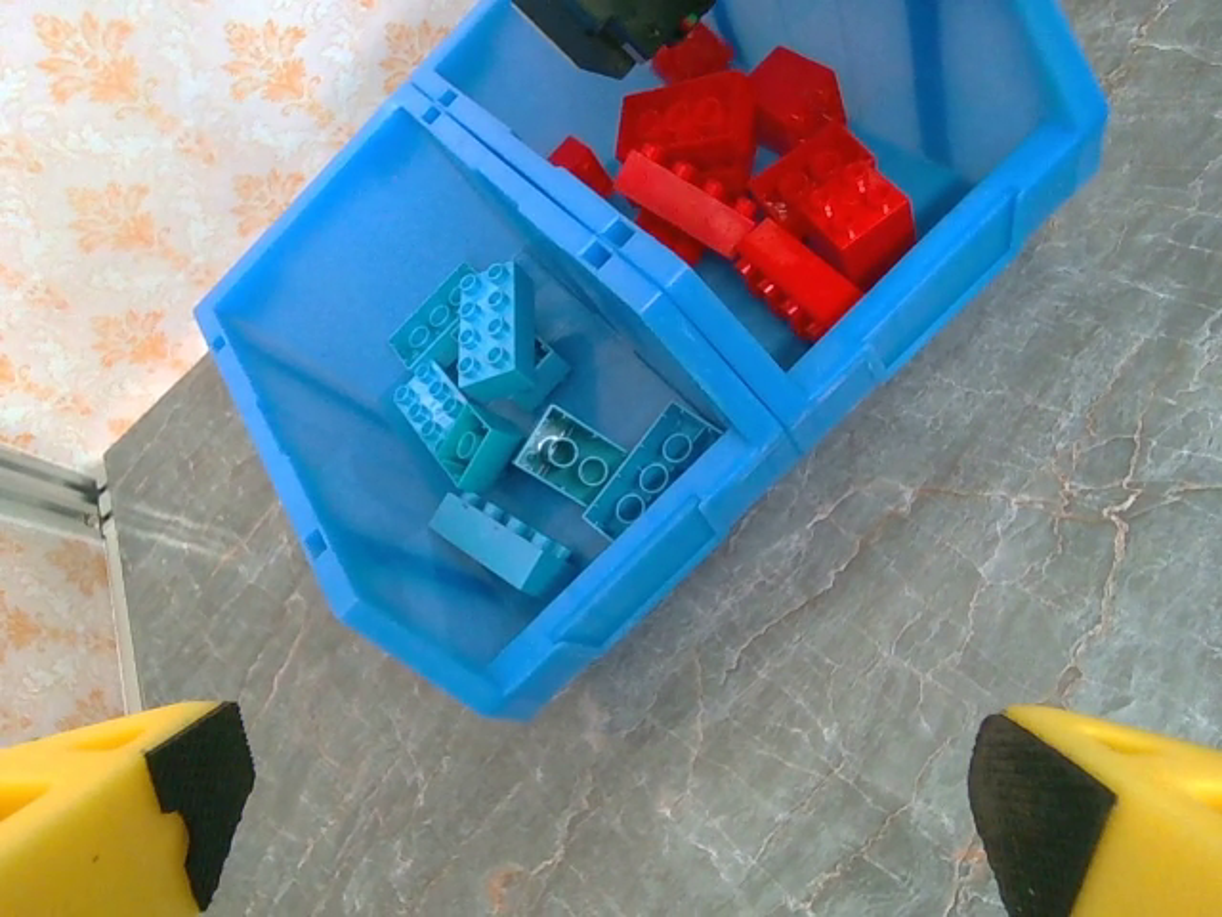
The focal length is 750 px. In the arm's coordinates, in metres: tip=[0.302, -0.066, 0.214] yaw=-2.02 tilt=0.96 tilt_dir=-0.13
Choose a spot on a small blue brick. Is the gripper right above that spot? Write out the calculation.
Small blue brick: at (516, 553)
Going straight down, the gripper lands at: (860, 781)
Gap right in the image ≈ -0.122 m
Gap up in the image ≈ 0.091 m
Image right, in the arm's axes = (cos(yaw), sin(yaw)) = (cos(-2.02), sin(-2.02)) = (-0.434, -0.901)
Image up, in the arm's axes = (-sin(yaw), cos(yaw)) = (0.901, -0.434)
Move = gap right × image right + gap up × image up = -0.122 × (-0.434, -0.901) + 0.091 × (0.901, -0.434) = (0.135, 0.070) m
Goal = tip + move = (0.302, -0.066) + (0.135, 0.070) = (0.437, 0.004) m
Distance to move = √(0.135² + 0.070²) = 0.152 m
Lined up (within 0.02 m)? 0.152 ≥ 0.02, so no
